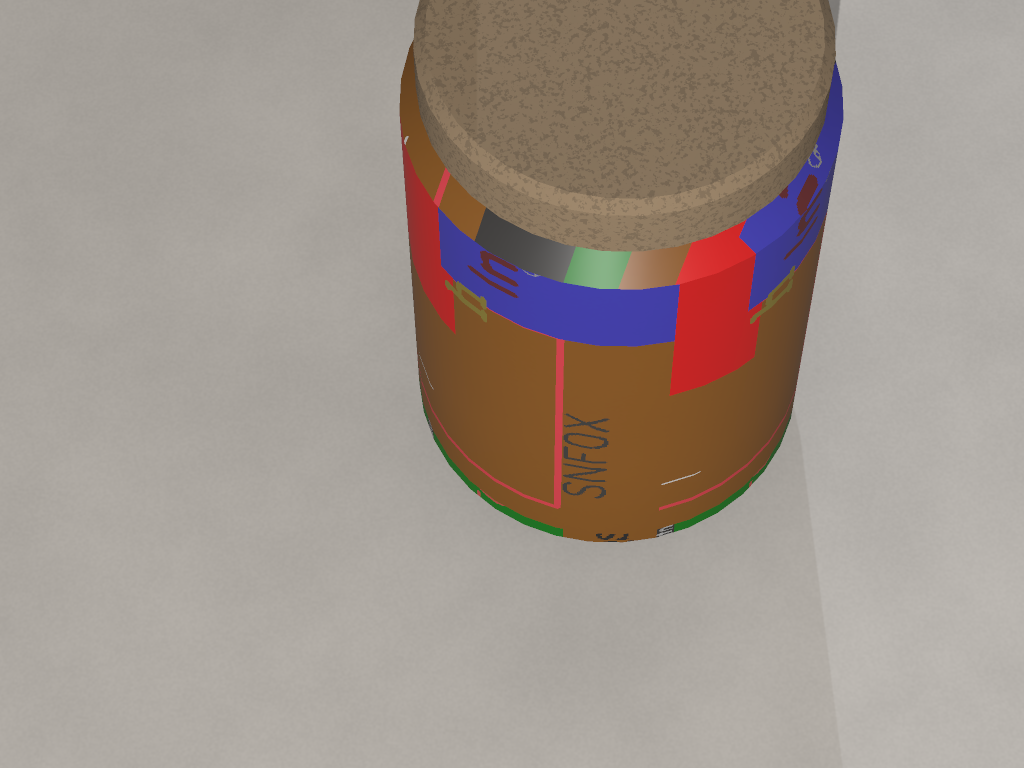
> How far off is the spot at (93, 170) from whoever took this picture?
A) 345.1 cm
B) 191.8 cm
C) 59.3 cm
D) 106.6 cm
C
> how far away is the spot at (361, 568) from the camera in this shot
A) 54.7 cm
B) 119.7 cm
A
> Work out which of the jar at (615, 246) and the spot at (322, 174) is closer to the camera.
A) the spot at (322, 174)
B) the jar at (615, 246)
B
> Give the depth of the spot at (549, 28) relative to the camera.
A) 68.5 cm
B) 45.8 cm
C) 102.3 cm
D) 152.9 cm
B
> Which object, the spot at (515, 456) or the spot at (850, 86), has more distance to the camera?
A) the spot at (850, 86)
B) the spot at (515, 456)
A
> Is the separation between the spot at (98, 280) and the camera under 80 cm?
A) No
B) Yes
B
